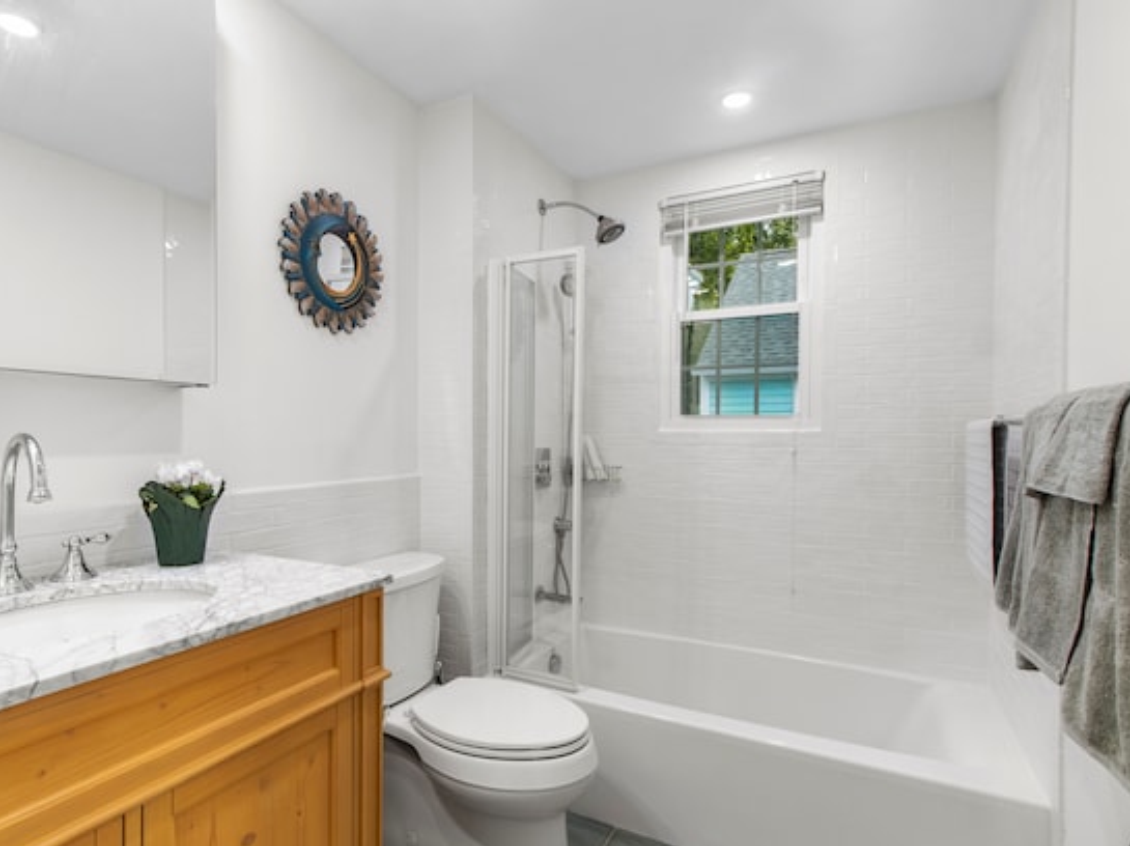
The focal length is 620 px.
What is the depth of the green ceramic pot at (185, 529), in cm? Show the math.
Edge pixels: (161, 484), (162, 567)
True span ≈ 18.6 cm
Span in the image = √((162 - 161)² + (567 - 484)²) = 83 px
Distance from the camera = focal length × true span / span in the image = 620 × 18.6 / 83 = 138.9 cm
